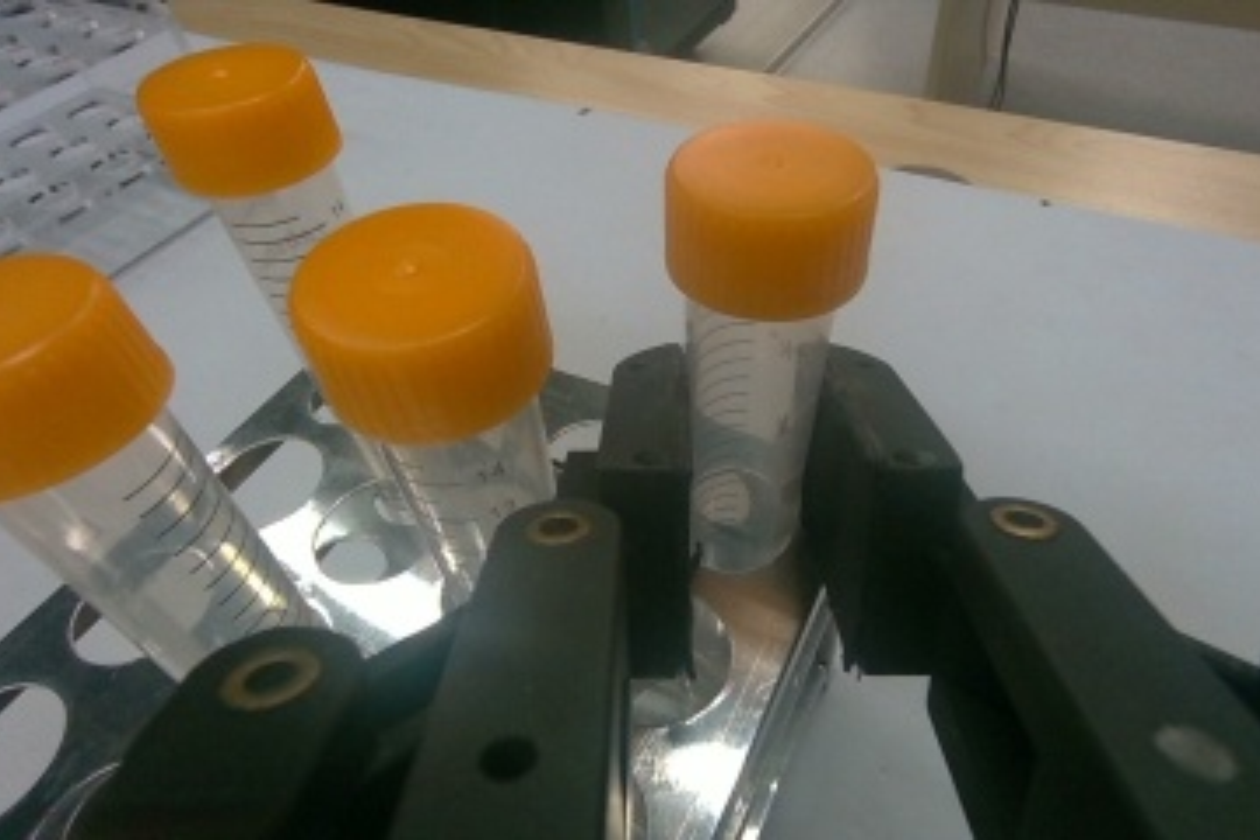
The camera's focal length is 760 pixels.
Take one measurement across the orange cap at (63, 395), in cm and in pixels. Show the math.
Real size ≈ 2.0 cm
Edge pixels: (63, 257), (63, 477)
Size in the image = 477 - 257 = 220 px
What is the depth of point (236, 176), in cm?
9.2
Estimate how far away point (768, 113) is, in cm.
38.3
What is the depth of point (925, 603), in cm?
8.0
